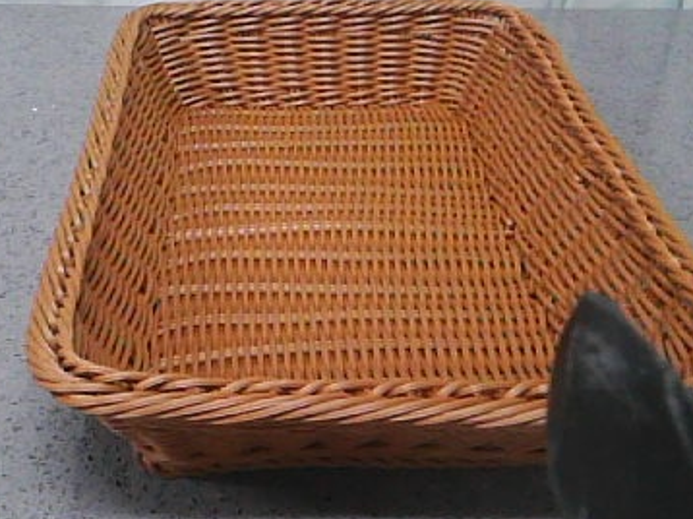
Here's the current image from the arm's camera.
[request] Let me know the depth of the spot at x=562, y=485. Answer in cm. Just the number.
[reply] 10.2
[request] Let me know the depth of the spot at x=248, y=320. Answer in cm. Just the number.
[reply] 41.1
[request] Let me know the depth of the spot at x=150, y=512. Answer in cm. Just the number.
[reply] 34.0
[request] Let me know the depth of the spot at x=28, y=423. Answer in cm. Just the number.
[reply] 36.8
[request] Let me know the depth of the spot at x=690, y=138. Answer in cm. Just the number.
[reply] 59.9
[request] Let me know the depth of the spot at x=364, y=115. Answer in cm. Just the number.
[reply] 57.4
